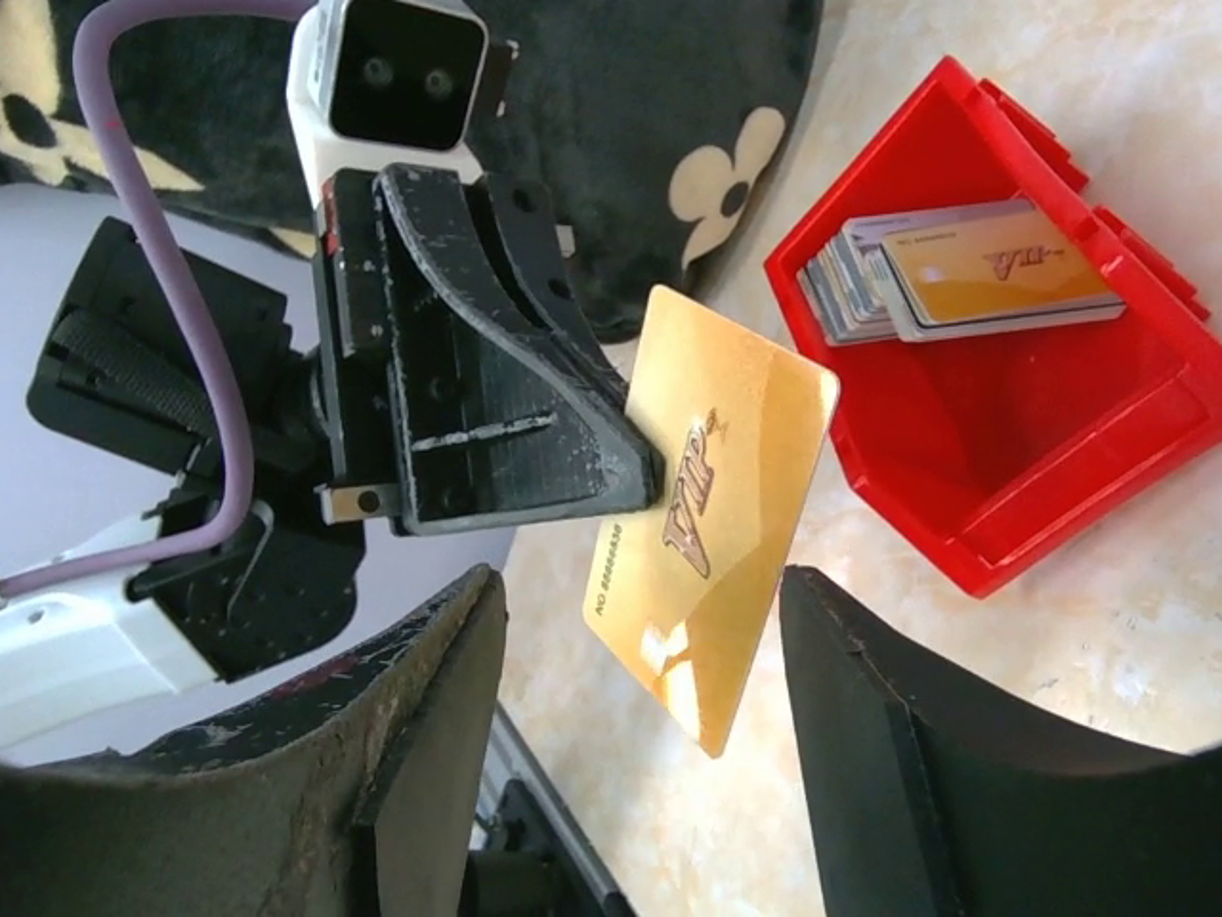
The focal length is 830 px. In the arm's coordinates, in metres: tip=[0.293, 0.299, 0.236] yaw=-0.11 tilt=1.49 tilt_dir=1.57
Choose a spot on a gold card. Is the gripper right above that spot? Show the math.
Gold card: at (732, 402)
Spot straight below the gripper: (732, 603)
Offset right in the picture ≈ 0.019 m
Offset up in the picture ≈ 0.030 m
Picture right, in the arm's axes = (cos(yaw), sin(yaw)) = (cos(-0.11), sin(-0.11)) = (0.994, -0.110)
Picture up, in the arm's axes = (-sin(yaw), cos(yaw)) = (0.110, 0.994)
Move = offset right * picture right + offset up * picture up = 0.019 * (0.994, -0.110) + 0.030 * (0.110, 0.994) = (0.022, 0.028) m
New position = tip + move = (0.293, 0.299) + (0.022, 0.028) = (0.315, 0.327) m
Distance to move = sqrt(0.022^2 + 0.028^2) = 0.036 m
Lined up (within 0.02 m)? 0.036 >= 0.02, so no
